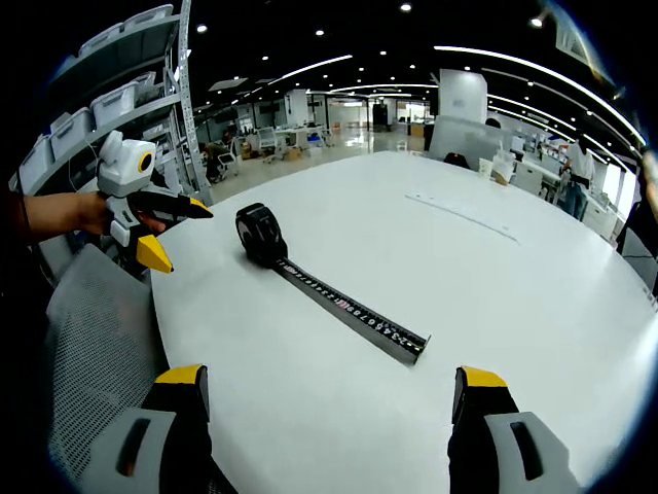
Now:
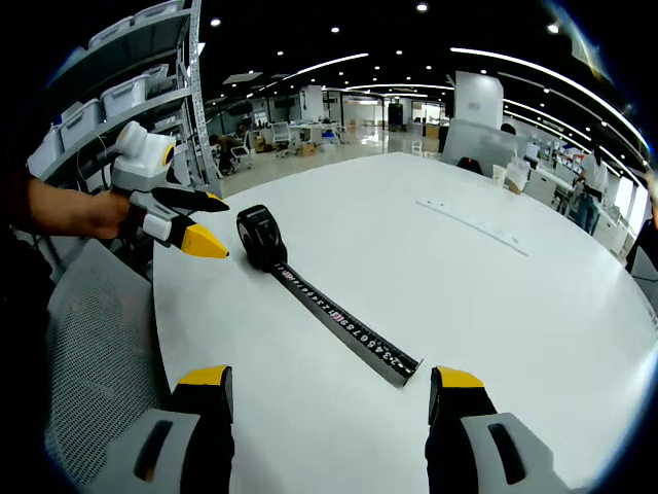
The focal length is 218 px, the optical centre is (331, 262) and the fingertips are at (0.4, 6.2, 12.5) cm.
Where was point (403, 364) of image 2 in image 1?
[412, 343]
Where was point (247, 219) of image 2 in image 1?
[247, 217]
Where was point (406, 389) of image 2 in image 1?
[417, 367]
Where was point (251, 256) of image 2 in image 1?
[251, 254]
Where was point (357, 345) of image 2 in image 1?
[364, 328]
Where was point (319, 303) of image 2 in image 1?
[323, 293]
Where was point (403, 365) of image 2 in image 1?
[412, 343]
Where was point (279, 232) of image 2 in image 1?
[279, 228]
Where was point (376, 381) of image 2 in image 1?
[385, 361]
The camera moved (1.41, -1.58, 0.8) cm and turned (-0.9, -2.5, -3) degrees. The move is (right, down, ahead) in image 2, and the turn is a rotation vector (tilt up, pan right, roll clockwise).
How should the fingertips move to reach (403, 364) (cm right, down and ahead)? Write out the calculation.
Match in image 1: (412, 343)
Lens distortion: too large to triangulate
Depth ≈ 17.8 cm
Right of the camera ≈ 6.6 cm
Down from the camera ≈ 9.4 cm
From the fingertips = (right, down, depth) − fingertips = (6.6, 9.4, 17.8) − (0.4, 6.2, 12.5) = (6.2, 3.2, 5.3) cm
Would the fingertips close on that exact spot? no
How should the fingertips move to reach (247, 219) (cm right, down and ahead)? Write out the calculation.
Match in image 1: (247, 217)
Lens distortion: small
With the camera's turn undone = (247, 217) rotated by (0.9, 2.5, 3) degrees = (260, 210)
Parallax in x = 260 − 247 = 13 px
Pixels from centre = 260 − 331 = -71 px
Depth = (focal length × move right − pixels from centre × move ahead) / parallax = (218 × 1.41 − (-71) × 0.8) / 13 = (307.38 − (-56.8)) / 13 = 364.18 / 13 = 28.0 cm
Right of the camera ≈ -11.6 cm
Down from the camera ≈ -5.9 cm
From the fingertips = (right, down, depth) − fingertips = (-11.6, -5.9, 28.0) − (0.4, 6.2, 12.5) = (-12.0, -12.1, 15.5) cm
Would the fingertips close on that exact spot? no
